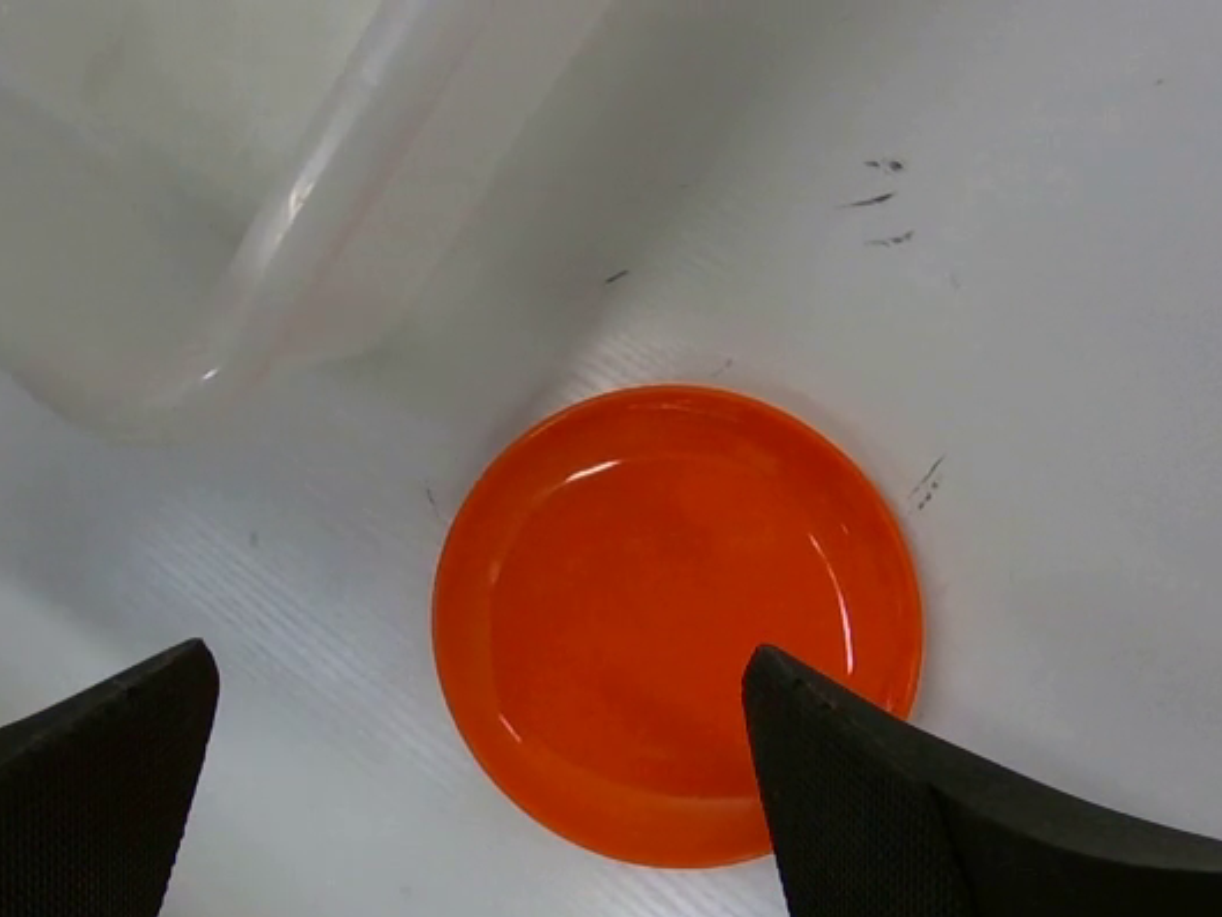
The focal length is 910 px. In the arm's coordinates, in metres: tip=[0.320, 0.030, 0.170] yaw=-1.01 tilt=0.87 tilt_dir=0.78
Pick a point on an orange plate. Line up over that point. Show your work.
Orange plate: pixel (668, 530)
Going straight down, the gripper lands at: (617, 592)
Gap right in the picture ≈ 0.017 m
Gap up in the picture ≈ 0.020 m
Picture right, in the arm's axes = (cos(yaw), sin(yaw)) = (cos(-1.01), sin(-1.01)) = (0.532, -0.847)
Picture up, in the arm's axes = (-sin(yaw), cos(yaw)) = (0.847, 0.532)
Move = gap right × picture right + gap up × picture up = 0.017 × (0.532, -0.847) + 0.020 × (0.847, 0.532) = (0.026, -0.004) m
New position = tip + move = (0.320, 0.030) + (0.026, -0.004) = (0.346, 0.026) m
Length of the move = √(0.026² + (-0.004)²) = 0.026 m
Lined up before the move (within 0.02 m)? 0.026 ≥ 0.02, so no
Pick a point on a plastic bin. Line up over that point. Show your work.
Plastic bin: pixel (155, 197)
Going straight down, the gripper lands at: (617, 592)
Gap right in the picture ≈ -0.175 m
Gap up in the picture ≈ 0.145 m
Picture right, in the arm's axes = (cos(yaw), sin(yaw)) = (cos(-1.01), sin(-1.01)) = (0.532, -0.847)
Picture up, in the arm's axes = (-sin(yaw), cos(yaw)) = (0.847, 0.532)
Move = gap right × picture right + gap up × picture up = -0.175 × (0.532, -0.847) + 0.145 × (0.847, 0.532) = (0.030, 0.225) m
New position = tip + move = (0.320, 0.030) + (0.030, 0.225) = (0.350, 0.255) m
Length of the move = √(0.030² + 0.225²) = 0.227 m
Lined up before the move (within 0.02 m)? 0.227 ≥ 0.02, so no
